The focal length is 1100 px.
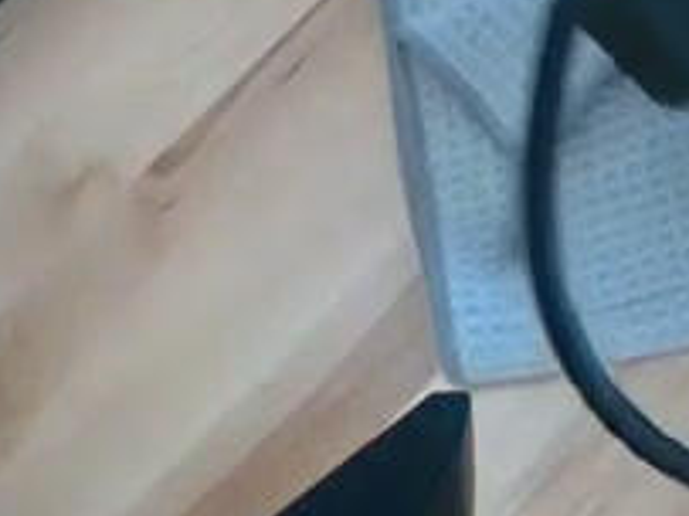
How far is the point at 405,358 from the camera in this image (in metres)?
0.379

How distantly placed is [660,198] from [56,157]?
223mm

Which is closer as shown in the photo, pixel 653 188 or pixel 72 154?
pixel 653 188

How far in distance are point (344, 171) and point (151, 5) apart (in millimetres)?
103

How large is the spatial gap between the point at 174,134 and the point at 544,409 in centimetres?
17.0

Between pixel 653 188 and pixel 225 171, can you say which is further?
pixel 225 171

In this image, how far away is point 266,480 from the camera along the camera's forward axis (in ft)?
1.260

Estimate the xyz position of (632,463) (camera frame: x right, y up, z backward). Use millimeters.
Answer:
(95, -67, -352)

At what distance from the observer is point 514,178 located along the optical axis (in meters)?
0.380

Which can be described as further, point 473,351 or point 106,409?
point 106,409

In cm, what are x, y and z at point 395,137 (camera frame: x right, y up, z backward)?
(1.9, 4.3, -39.6)

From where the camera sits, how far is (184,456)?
15.49 inches

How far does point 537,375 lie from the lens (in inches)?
14.37

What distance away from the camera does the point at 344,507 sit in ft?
0.260

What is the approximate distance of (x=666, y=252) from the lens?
1.184 ft

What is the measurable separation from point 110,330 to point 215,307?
40mm

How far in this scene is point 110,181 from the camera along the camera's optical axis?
0.422 meters

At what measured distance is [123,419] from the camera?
0.402 metres

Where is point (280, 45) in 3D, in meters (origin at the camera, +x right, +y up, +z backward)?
(-0.022, 0.079, -0.415)

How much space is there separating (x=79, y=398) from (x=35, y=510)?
4.1 centimetres
